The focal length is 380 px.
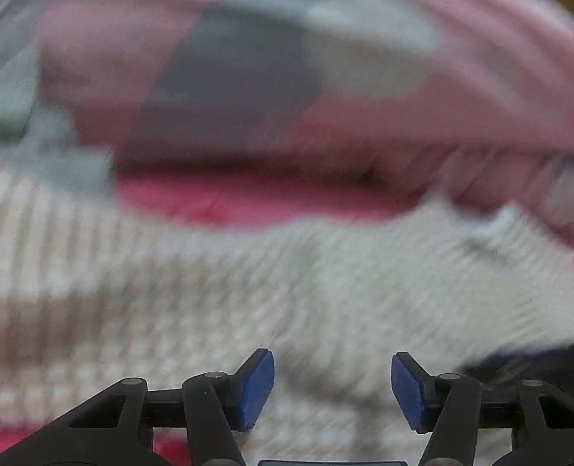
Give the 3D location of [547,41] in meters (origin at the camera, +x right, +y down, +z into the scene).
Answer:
(0.274, -0.222, 0.302)

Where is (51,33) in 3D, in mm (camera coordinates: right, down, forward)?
(-240, -203, 283)

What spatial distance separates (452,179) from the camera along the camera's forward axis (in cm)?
45.2

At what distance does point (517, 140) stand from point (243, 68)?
1.107 ft

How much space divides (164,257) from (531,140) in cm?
44.8

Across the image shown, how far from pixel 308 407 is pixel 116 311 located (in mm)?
90

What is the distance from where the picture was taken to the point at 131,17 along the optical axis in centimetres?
28.4

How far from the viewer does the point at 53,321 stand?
129mm

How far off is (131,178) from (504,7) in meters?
0.423

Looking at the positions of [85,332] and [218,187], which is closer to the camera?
[85,332]

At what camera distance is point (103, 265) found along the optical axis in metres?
0.145

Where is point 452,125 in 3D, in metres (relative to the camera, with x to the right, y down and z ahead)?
(0.174, -0.120, 0.369)

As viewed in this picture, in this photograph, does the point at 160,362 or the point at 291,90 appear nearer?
the point at 160,362

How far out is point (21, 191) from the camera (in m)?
0.139

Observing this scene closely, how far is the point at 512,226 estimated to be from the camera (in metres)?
0.383

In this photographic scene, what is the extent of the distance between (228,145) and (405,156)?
0.699ft

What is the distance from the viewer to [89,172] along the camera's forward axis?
0.246 meters

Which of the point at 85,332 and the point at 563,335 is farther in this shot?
the point at 563,335

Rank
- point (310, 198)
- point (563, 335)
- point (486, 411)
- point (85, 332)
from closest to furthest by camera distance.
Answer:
1. point (486, 411)
2. point (85, 332)
3. point (563, 335)
4. point (310, 198)

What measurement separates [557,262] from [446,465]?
38.9cm

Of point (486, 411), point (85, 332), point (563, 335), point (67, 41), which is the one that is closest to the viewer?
point (486, 411)

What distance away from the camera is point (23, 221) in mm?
133

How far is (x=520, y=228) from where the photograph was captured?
380 millimetres
